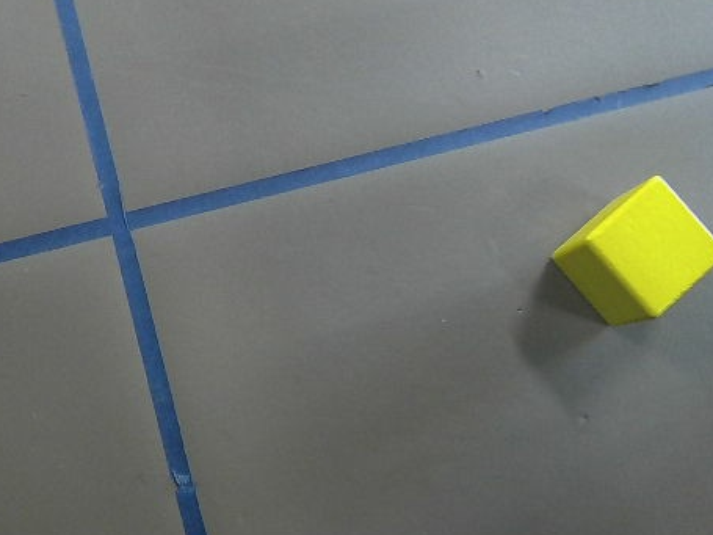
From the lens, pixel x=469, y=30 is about 16.1 in away.
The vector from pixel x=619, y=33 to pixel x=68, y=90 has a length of 11.9 in.
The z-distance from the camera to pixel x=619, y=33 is 16.5 in.
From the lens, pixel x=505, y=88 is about 16.0 in away.
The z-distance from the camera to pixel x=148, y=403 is 14.1 in.
